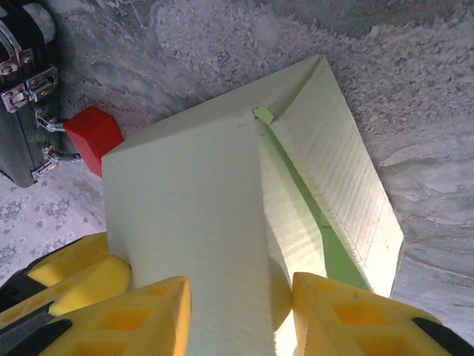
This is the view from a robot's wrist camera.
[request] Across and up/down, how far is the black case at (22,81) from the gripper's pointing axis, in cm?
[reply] Left: 14.4 cm; up: 4.9 cm.
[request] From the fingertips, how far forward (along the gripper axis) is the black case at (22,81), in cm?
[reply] 13.0 cm.
